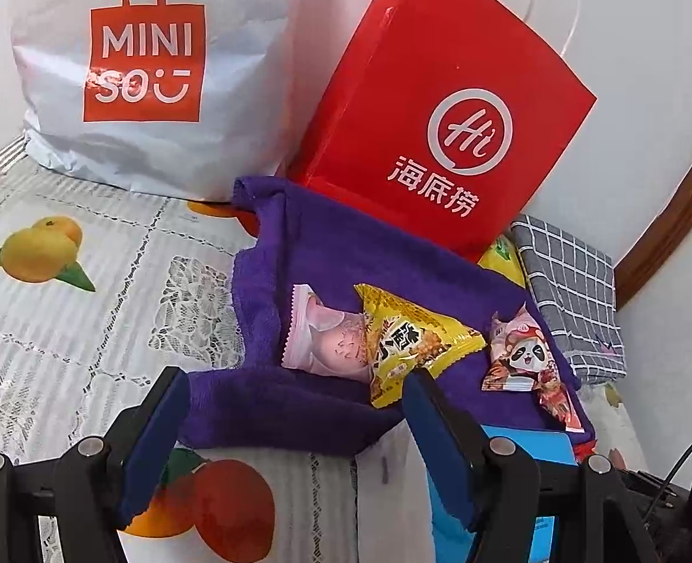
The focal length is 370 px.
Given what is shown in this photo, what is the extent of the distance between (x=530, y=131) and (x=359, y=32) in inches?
7.32

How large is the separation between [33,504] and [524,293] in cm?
47.1

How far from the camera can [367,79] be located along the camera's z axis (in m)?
0.256

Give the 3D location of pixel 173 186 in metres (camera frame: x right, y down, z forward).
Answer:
(-0.140, -0.078, 0.268)

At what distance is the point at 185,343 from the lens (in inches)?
7.47

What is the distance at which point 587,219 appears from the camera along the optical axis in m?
0.525

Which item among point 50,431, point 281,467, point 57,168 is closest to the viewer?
point 50,431

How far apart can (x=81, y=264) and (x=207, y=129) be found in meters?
0.128

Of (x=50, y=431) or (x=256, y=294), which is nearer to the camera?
(x=50, y=431)

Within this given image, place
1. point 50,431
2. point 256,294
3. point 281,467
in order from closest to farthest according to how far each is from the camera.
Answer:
point 50,431 < point 281,467 < point 256,294

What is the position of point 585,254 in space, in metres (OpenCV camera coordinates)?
(0.414, -0.043, 0.528)

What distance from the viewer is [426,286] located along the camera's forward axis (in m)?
0.364

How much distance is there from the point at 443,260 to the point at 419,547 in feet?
0.960

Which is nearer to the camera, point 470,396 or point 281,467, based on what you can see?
point 281,467

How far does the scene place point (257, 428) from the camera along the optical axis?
161 mm

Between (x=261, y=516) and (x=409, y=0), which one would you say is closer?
(x=261, y=516)

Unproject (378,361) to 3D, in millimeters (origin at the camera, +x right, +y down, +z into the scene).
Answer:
(19, 45, 203)

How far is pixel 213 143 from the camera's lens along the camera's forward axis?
9.50 inches

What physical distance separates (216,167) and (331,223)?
0.371ft

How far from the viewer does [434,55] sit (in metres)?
0.244

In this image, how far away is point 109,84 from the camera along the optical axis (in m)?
0.186

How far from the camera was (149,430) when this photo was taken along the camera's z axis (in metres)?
0.075

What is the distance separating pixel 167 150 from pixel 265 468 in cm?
22.2
